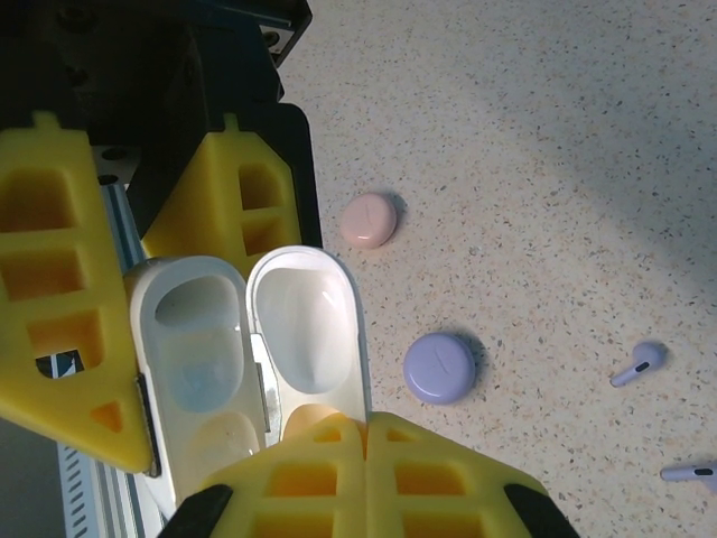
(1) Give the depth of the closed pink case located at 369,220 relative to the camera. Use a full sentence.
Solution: The camera sees the closed pink case located at 369,220 at a depth of 360 millimetres.
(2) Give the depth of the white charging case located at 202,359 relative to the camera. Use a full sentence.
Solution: The camera sees the white charging case located at 202,359 at a depth of 84 millimetres.
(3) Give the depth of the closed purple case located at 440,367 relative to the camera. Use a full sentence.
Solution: The camera sees the closed purple case located at 440,367 at a depth of 293 millimetres.
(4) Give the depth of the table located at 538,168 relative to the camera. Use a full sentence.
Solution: The camera sees the table located at 538,168 at a depth of 333 millimetres.
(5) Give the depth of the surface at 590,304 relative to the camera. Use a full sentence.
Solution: The camera sees the surface at 590,304 at a depth of 285 millimetres.
